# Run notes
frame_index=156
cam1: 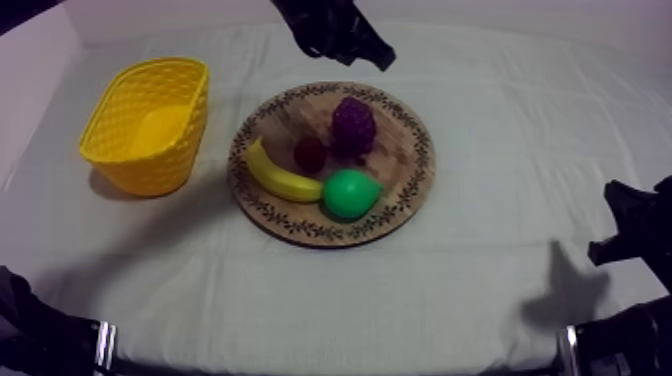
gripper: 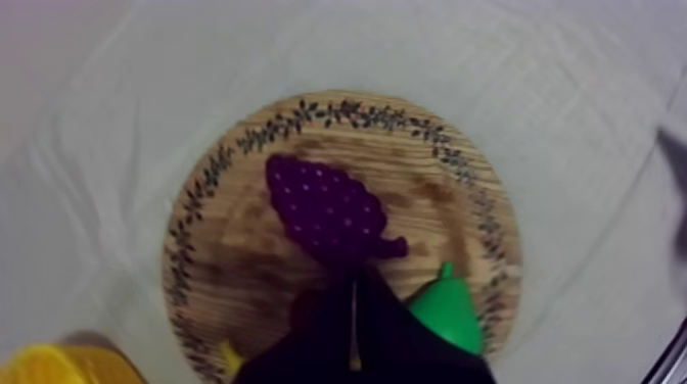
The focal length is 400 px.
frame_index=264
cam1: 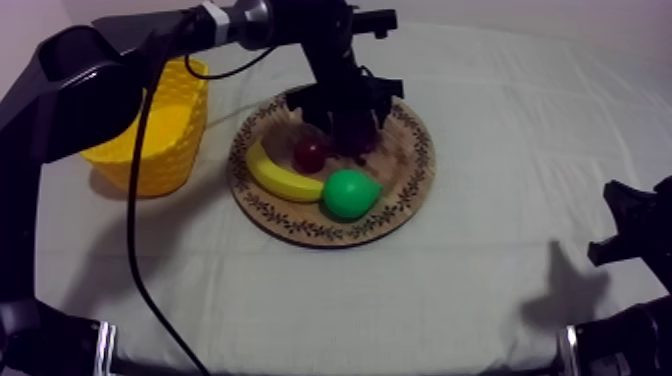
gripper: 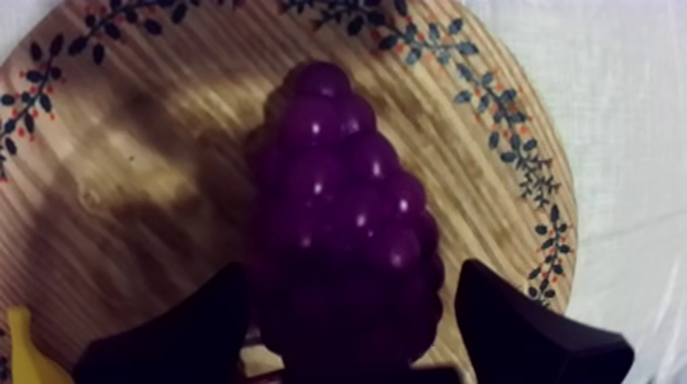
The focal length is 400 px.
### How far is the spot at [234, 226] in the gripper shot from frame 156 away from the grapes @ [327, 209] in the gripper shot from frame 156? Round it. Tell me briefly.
Looks like 0.10 m.

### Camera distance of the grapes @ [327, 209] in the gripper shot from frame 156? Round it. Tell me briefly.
About 0.30 m.

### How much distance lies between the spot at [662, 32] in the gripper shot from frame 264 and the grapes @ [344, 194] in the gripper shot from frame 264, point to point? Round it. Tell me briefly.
~0.26 m

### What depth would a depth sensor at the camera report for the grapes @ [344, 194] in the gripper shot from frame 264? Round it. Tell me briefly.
0.11 m.

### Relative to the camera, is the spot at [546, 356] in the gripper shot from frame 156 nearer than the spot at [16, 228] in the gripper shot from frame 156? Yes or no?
Yes.

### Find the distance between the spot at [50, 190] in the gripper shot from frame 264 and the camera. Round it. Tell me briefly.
Depth: 0.13 m.

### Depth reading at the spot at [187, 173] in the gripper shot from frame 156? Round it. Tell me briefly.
0.37 m, roughly.

